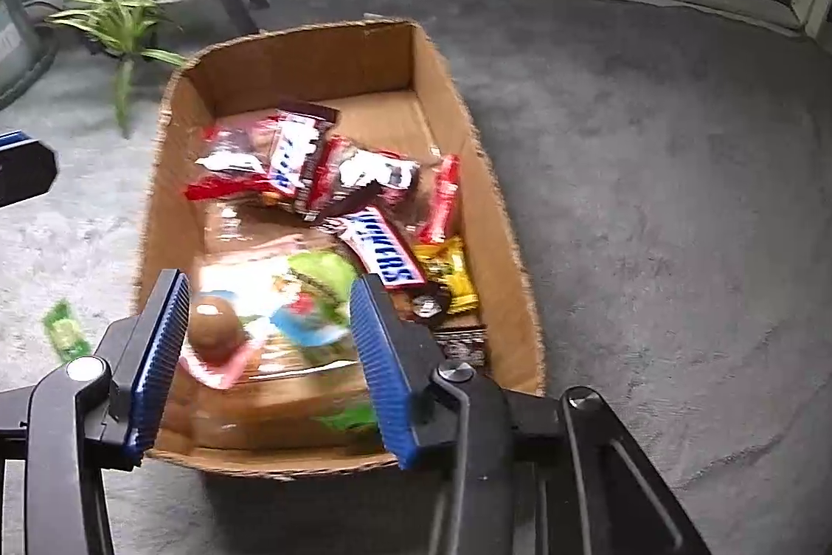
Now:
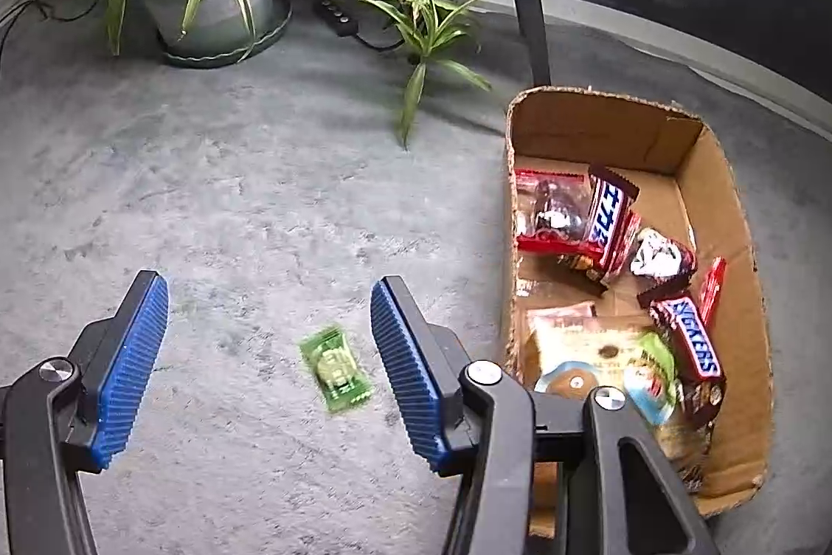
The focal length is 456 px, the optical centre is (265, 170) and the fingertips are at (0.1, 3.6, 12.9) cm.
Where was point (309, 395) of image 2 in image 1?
[50, 361]
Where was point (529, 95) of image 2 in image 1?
[203, 58]
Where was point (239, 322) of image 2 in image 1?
[4, 312]
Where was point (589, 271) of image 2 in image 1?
[282, 205]
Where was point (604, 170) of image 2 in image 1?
[294, 104]
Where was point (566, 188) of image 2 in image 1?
[252, 131]
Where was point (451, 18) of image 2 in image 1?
[139, 13]
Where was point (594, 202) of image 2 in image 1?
[277, 136]
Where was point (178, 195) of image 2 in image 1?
out of view
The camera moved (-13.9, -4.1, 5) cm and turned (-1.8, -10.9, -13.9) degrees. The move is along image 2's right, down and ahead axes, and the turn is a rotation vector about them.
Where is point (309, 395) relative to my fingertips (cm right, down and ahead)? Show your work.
Same point in image 1: (50, 361)
Lens distortion: too large to triangulate
Estimated depth ≈ 23.2 cm
Right of the camera ≈ 2.5 cm
Down from the camera ≈ 12.6 cm
From the fingertips = (right, down, depth) − fingertips = (2.5, 12.6, 23.2) − (0.1, 3.6, 12.9) = (2.4, 9.0, 10.3) cm
Would the fingertips close on that exact spot? no
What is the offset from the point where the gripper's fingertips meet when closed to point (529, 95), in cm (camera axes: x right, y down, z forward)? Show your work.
Same point in image 1: (203, 58)
Lens distortion: too large to triangulate
Estimated depth ≈ 26.1 cm
Right of the camera ≈ 17.5 cm
Down from the camera ≈ -4.9 cm
From the fingertips = (right, down, depth) − fingertips = (17.5, -4.9, 26.1) − (0.1, 3.6, 12.9) = (17.4, -8.5, 13.2) cm
Would the fingertips close on that exact spot? no
